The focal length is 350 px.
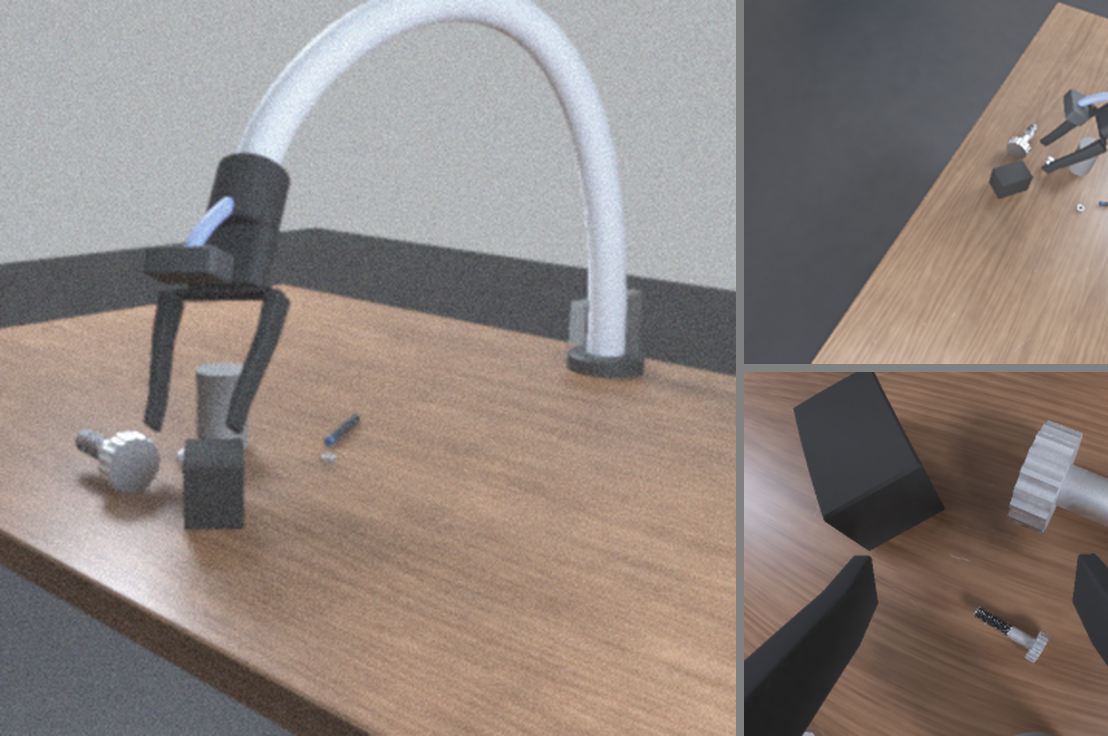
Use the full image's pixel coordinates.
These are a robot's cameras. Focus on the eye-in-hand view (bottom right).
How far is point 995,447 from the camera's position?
0.176 m

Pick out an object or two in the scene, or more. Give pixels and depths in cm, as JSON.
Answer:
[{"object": "bolt", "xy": [1015, 634], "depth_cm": 14.3}, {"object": "block", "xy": [864, 462], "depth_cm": 13.4}]

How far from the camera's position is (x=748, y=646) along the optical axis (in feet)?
0.605

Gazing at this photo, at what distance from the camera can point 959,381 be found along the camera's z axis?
193mm

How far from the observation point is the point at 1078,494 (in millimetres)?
128

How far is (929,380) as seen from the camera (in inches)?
7.80

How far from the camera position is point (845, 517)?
0.454 feet

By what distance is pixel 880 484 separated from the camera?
13.0 centimetres
